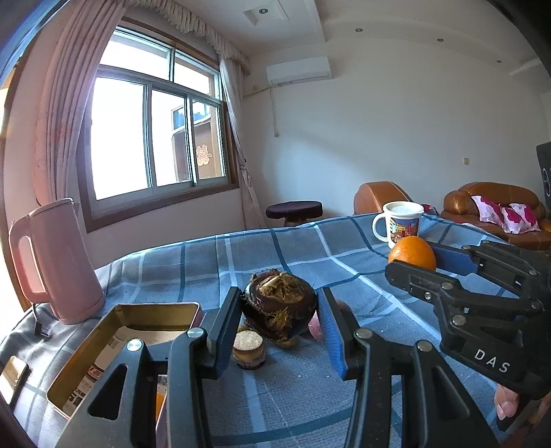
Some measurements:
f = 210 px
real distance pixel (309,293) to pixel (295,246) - 0.4 m
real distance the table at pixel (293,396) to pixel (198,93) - 2.4 m
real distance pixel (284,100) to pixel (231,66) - 0.8 m
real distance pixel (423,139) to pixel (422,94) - 0.6 m
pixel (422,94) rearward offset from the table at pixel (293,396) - 1.6 m
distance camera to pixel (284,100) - 2.3 m
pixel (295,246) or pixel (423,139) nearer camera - Pixel (295,246)
